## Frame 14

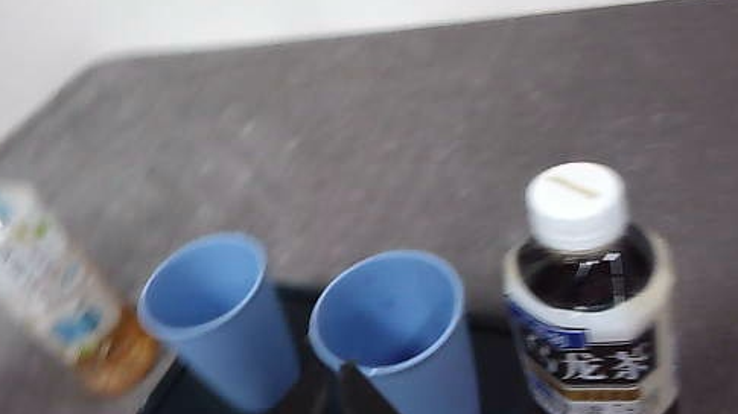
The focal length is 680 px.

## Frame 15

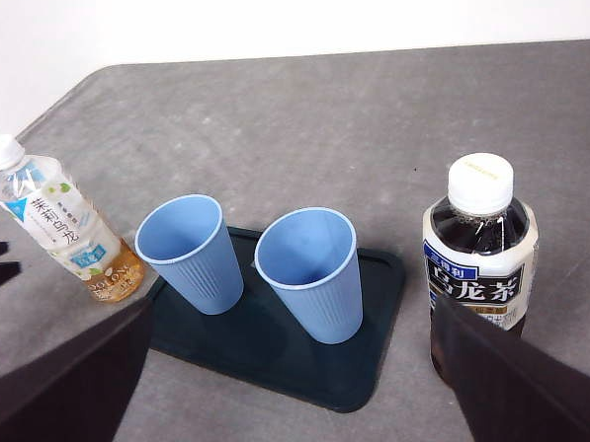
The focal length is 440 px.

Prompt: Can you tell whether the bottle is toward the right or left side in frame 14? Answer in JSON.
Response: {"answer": "right"}

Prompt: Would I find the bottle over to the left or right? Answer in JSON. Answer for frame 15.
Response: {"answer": "left"}

